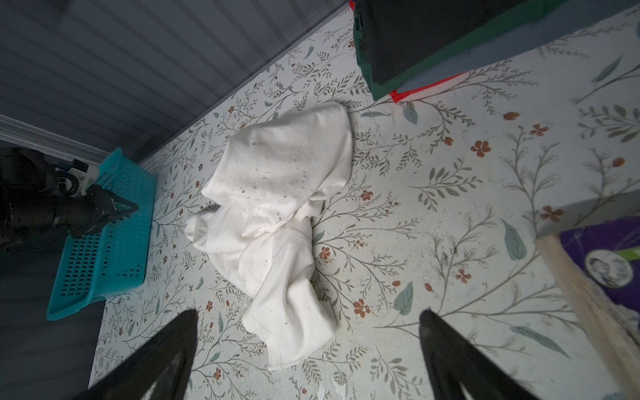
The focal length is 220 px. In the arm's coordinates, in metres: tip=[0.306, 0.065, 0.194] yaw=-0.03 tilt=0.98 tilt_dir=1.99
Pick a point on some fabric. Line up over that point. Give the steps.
Fabric: at (574, 14)
Going straight down, the gripper lands at: (398, 303)
Offset right in the picture ≈ 0.190 m
Offset up in the picture ≈ 0.224 m
Picture right, in the arm's axes = (cos(yaw), sin(yaw)) = (cos(-0.03), sin(-0.03)) = (1.000, -0.030)
Picture up, in the arm's axes = (-sin(yaw), cos(yaw)) = (0.030, 1.000)
Move = offset right * picture right + offset up * picture up = 0.190 * (1.000, -0.030) + 0.224 * (0.030, 1.000) = (0.197, 0.218) m
Goal = tip + move = (0.306, 0.065) + (0.197, 0.218) = (0.503, 0.283) m
Distance to move = sqrt(0.197^2 + 0.218^2) = 0.294 m
Already lined up (within 0.02 m)? 0.294 >= 0.02, so no
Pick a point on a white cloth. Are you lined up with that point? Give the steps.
White cloth: at (285, 163)
Going straight down, the gripper lands at: (398, 303)
Offset right in the picture ≈ -0.103 m
Offset up in the picture ≈ 0.156 m
Picture right, in the arm's axes = (cos(yaw), sin(yaw)) = (cos(-0.03), sin(-0.03)) = (1.000, -0.030)
Picture up, in the arm's axes = (-sin(yaw), cos(yaw)) = (0.030, 1.000)
Move = offset right * picture right + offset up * picture up = -0.103 * (1.000, -0.030) + 0.156 * (0.030, 1.000) = (-0.098, 0.159) m
Goal = tip + move = (0.306, 0.065) + (-0.098, 0.159) = (0.208, 0.224) m
Distance to move = sqrt((-0.098)^2 + 0.159^2) = 0.187 m
Lined up (within 0.02 m)? 0.187 >= 0.02, so no
